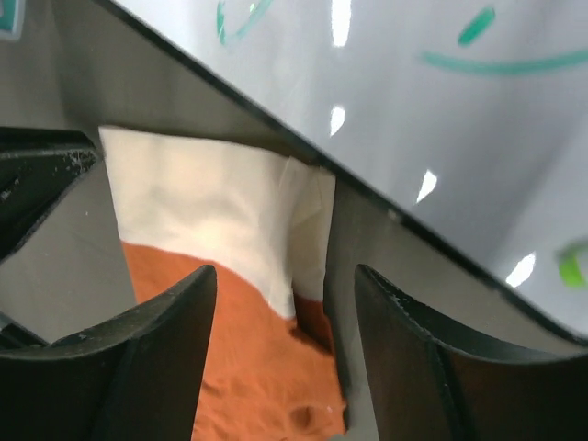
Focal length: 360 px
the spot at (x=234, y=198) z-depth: 0.19 m
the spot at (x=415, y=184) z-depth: 0.15 m
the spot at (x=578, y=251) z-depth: 0.14 m
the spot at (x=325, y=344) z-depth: 0.21 m
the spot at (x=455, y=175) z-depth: 0.15 m
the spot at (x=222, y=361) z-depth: 0.25 m
